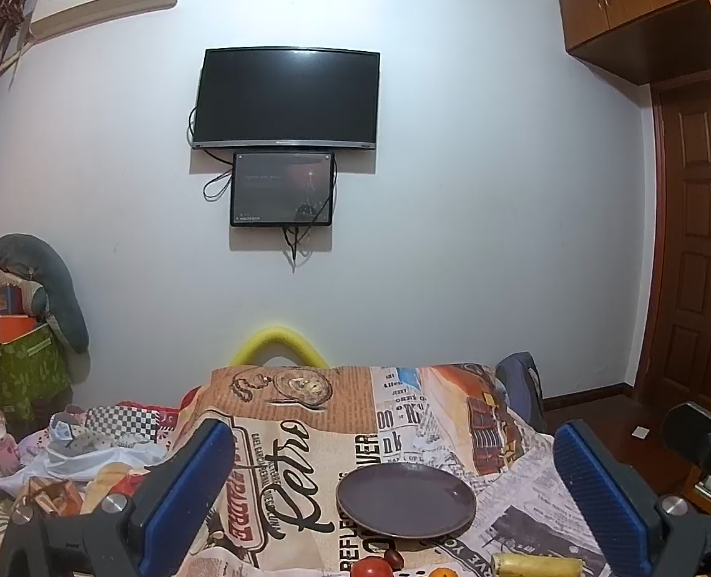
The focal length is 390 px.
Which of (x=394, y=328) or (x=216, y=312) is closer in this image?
(x=216, y=312)

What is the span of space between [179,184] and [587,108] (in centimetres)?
206.0

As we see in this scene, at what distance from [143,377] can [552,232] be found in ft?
6.686

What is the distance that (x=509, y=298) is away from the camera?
1728 mm

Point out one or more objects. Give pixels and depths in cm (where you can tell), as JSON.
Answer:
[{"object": "TV", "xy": [287, 96], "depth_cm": 136.3}, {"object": "dark purple plate", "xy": [407, 500], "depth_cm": 48.5}, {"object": "newspaper-print cloth", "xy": [294, 453], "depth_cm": 58.7}, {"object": "red tomato", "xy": [371, 576], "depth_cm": 30.9}, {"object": "green bag", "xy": [13, 365]}, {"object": "wooden door", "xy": [700, 259], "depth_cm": 142.7}]

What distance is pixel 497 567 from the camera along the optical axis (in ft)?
1.049

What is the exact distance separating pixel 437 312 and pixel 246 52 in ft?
4.578

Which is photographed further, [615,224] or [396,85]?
[615,224]

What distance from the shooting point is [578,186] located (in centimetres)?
171.1

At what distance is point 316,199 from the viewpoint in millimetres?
1436

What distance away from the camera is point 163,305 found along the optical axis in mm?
1459

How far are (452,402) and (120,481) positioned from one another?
631 mm

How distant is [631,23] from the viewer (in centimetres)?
107.7

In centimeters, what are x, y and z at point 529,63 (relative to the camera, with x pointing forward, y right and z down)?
(156.7, 84.6, -116.8)

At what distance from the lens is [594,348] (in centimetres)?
189.0

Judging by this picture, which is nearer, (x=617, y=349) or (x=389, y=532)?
(x=389, y=532)

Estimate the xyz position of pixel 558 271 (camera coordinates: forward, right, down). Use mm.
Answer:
(1760, 1026, -101)

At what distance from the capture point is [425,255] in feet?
5.332
